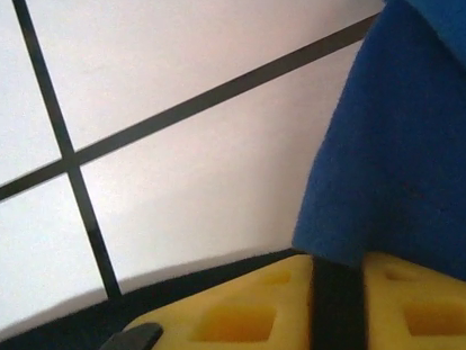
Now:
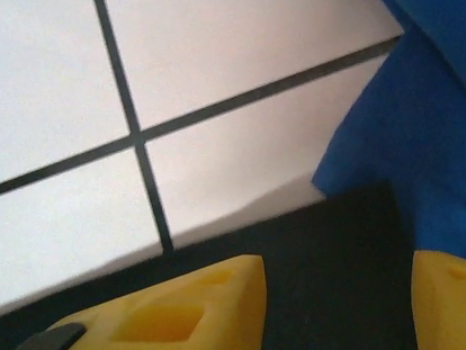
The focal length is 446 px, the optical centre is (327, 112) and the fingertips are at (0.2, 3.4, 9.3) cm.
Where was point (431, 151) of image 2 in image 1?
[432, 160]
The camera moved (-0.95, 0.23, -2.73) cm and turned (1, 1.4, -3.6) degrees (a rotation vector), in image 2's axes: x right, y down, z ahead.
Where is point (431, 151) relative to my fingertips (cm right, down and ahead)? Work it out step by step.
Match in image 1: (432, 160)
Lens distortion: small
Corrected for the turn = (432, 160) rotated by (-1, -1.4, 3.6) degrees = (417, 174)
Shift in y = 174 − 151 = 23 px
Pixels from centre = 174 − 112 = 62 px
Depth = (focal length × move down − pixels from centre × move ahead) / shift = (446 × 0.23 − 62 × (-2.73)) / 23 = (102.58 − (-169.26)) / 23 = 271.84 / 23 = 11.8 cm
Right of the camera = (x − centre x) × depth / focal length = (431 − 327) × 11.8 / 446 = 2.8 cm
Down from the camera = (y − centre y) × depth / focal length = (151 − 112) × 11.8 / 446 = 1.0 cm
From the fingertips = (right, down, depth) − fingertips = (2.8, 1.0, 11.8) − (0.2, 3.4, 9.3) = (2.6, -2.4, 2.5) cm
Between the fingers? no
